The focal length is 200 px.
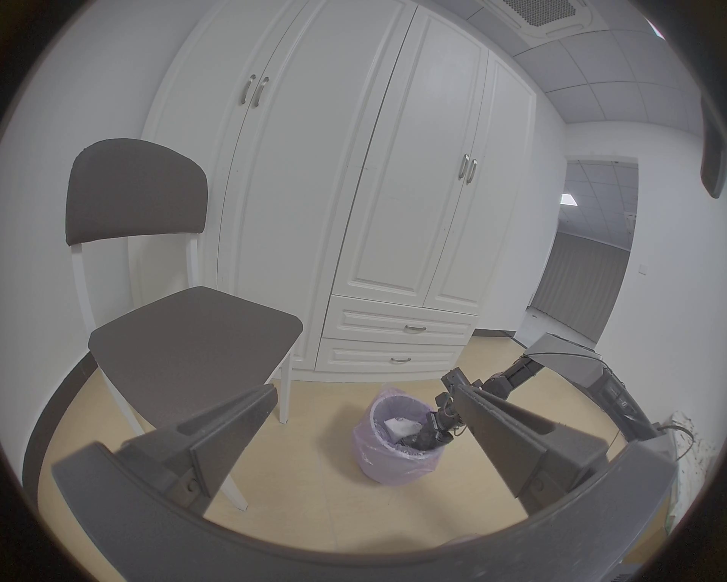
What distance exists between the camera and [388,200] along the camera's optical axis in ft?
2.055

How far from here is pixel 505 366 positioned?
4.612 ft

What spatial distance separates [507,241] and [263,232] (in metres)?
1.071

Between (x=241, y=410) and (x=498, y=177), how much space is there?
1065mm

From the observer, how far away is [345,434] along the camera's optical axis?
0.633 m

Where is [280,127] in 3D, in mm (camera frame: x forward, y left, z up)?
(453, 245, 492)

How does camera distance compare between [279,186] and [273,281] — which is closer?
[279,186]

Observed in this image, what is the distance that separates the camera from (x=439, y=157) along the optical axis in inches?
23.83

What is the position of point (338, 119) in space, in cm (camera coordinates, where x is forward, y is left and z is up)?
(48.5, 7.6, 53.4)

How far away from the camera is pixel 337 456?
0.543m

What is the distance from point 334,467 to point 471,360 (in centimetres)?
130.0

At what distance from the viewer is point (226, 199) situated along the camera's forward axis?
1.607 ft

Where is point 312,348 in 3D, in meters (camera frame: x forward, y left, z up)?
(0.766, 0.202, -0.224)

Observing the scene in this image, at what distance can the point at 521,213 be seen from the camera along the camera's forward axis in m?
1.430

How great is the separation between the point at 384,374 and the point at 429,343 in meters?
0.274

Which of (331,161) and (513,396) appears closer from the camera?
(331,161)

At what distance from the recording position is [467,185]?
673 mm

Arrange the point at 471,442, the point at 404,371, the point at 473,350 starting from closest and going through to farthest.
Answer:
1. the point at 471,442
2. the point at 404,371
3. the point at 473,350

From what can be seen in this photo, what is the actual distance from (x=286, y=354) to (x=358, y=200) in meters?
0.501

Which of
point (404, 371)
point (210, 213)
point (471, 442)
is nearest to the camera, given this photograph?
point (210, 213)

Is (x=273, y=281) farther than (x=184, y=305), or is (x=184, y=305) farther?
(x=273, y=281)

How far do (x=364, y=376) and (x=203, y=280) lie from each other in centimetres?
79.3

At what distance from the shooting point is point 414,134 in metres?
0.554
